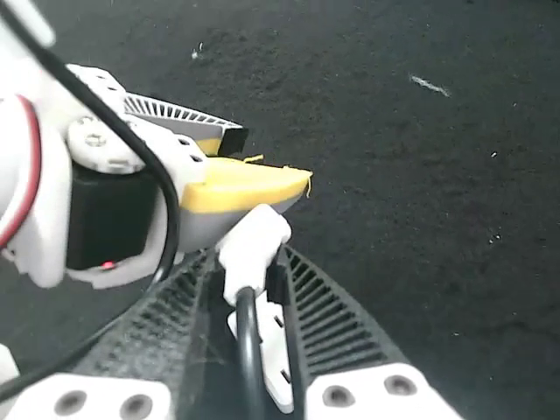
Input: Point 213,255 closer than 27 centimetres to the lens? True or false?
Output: true
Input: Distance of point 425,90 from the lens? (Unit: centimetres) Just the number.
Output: 30.4
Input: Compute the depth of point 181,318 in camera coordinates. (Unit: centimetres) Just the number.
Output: 9.5
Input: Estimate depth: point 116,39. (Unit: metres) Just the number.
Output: 0.388
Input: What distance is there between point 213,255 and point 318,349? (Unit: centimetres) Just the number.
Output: 5.0
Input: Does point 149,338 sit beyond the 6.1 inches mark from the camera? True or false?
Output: false
